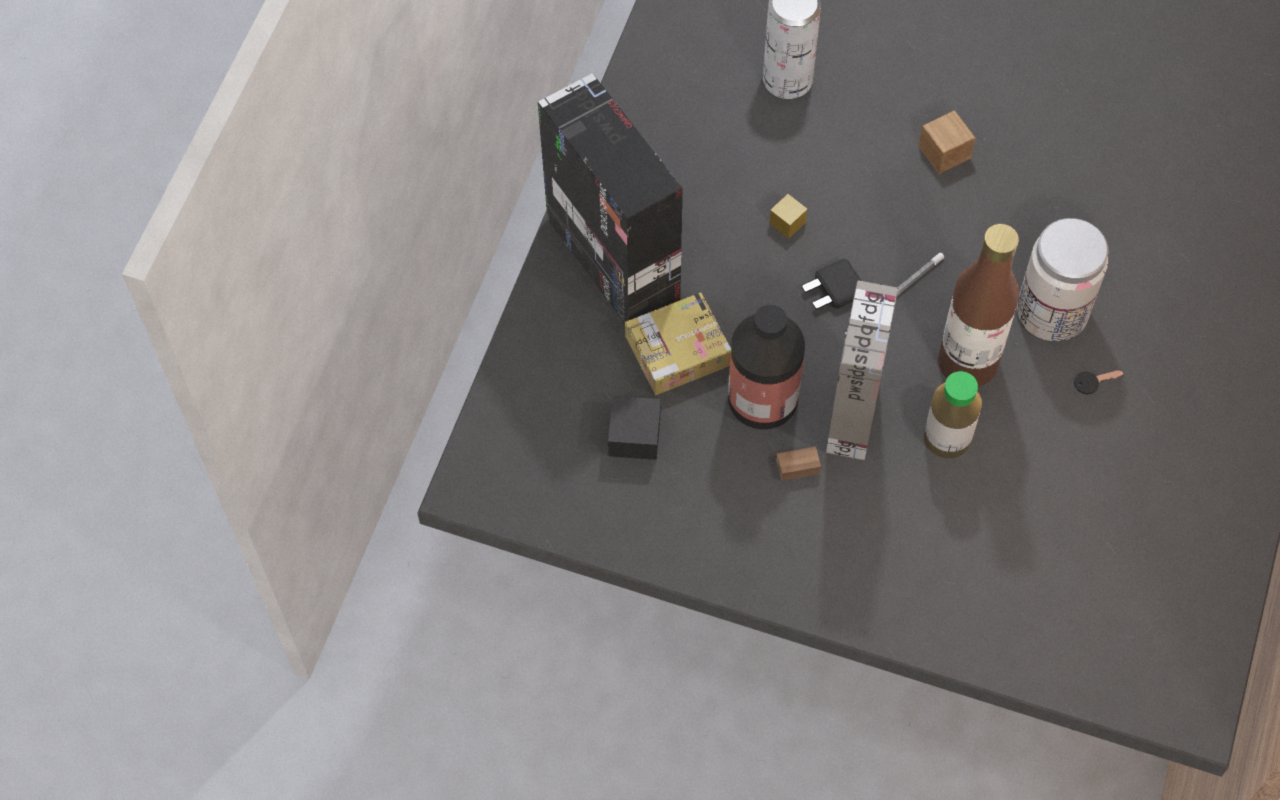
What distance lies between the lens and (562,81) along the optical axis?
9.851 feet

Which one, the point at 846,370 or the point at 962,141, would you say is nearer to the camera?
the point at 846,370

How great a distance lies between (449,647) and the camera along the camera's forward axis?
104.45 inches

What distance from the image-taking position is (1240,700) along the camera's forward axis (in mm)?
1964

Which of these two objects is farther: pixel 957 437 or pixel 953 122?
pixel 953 122

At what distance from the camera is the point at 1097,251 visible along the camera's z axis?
203.8 cm

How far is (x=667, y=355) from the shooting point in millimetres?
2098

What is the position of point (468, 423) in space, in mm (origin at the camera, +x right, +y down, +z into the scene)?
(-168, 23, 2100)

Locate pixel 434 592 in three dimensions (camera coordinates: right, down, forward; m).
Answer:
(-0.257, 0.241, 2.687)

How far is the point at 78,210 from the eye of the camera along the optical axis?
116.12 inches

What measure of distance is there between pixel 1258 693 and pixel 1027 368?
15.18 inches

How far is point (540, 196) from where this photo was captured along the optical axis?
2955 mm

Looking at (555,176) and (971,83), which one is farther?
(971,83)

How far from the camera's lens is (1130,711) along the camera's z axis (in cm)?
196.0

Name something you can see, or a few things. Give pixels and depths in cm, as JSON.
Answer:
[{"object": "bottle", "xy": [982, 309], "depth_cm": 198.5}]

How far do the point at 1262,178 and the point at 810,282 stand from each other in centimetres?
49.1

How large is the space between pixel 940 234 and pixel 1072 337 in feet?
0.57

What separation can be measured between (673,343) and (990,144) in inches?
16.53
